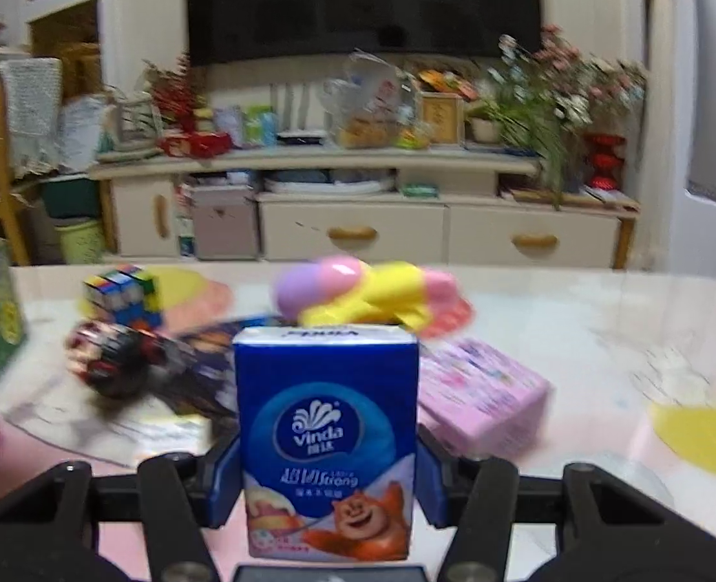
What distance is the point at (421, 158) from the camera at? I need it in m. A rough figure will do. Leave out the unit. 1.24
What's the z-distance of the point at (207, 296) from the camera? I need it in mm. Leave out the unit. 441
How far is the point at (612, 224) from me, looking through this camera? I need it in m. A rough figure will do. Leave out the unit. 1.22
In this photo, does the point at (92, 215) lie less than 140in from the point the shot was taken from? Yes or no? yes
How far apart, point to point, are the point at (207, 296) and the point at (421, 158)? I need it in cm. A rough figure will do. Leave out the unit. 93
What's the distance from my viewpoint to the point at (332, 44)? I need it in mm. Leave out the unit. 1370
